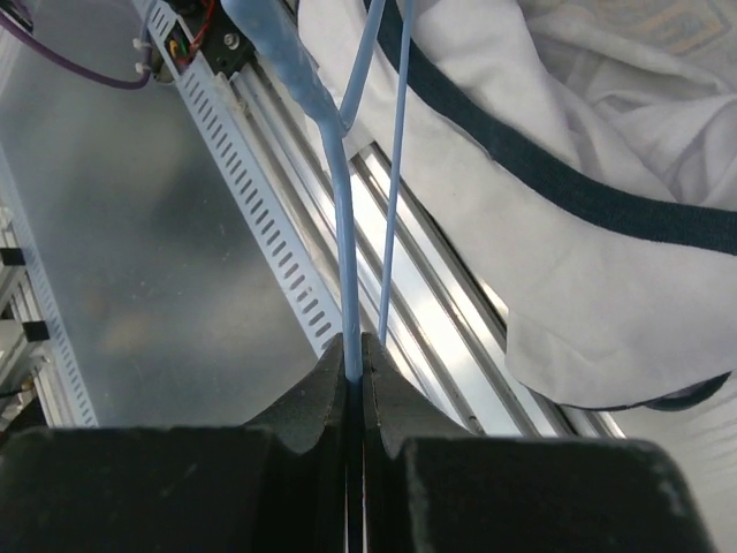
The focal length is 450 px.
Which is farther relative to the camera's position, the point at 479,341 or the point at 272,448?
the point at 479,341

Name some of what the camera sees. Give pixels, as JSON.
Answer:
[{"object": "hanger", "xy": [343, 219]}]

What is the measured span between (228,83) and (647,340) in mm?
366

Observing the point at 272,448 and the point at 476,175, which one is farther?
the point at 476,175

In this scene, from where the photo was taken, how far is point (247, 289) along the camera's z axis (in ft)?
1.267

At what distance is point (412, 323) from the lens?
0.303 m

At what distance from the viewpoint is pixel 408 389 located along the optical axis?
96 mm

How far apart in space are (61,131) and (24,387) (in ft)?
1.208

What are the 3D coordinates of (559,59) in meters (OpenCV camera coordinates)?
(0.097, -0.112, 0.227)

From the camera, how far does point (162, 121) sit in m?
0.445

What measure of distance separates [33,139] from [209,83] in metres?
0.375

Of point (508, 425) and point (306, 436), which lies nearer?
point (306, 436)

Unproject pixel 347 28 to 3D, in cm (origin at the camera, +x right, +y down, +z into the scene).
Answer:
(-1.2, -13.6, 24.3)

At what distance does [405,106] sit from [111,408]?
19.03 inches

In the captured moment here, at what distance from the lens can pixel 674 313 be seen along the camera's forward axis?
0.167 meters

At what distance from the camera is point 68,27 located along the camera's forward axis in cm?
54.5

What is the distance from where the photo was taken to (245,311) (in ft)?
1.273

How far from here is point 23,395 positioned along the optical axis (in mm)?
643
